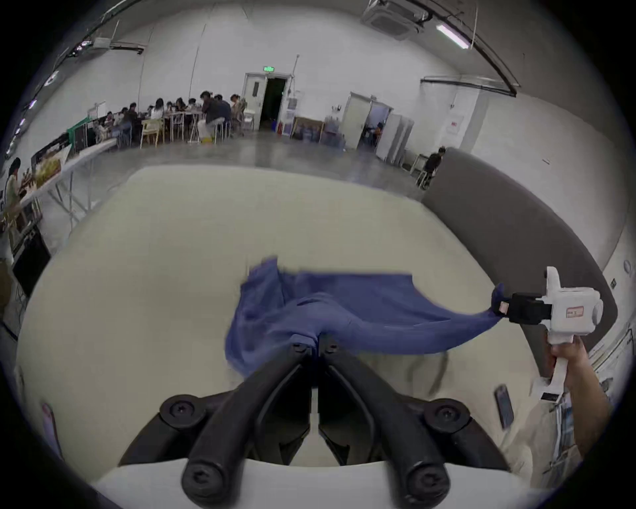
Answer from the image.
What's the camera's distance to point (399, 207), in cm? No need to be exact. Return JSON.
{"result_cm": 102}
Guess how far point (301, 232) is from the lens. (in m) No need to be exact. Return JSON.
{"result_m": 0.59}
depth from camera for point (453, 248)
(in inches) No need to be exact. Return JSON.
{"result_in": 32}
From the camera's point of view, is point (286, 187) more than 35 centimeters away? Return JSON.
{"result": true}
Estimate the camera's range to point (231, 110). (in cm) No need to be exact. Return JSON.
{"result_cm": 332}
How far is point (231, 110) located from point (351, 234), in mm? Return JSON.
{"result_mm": 4852}
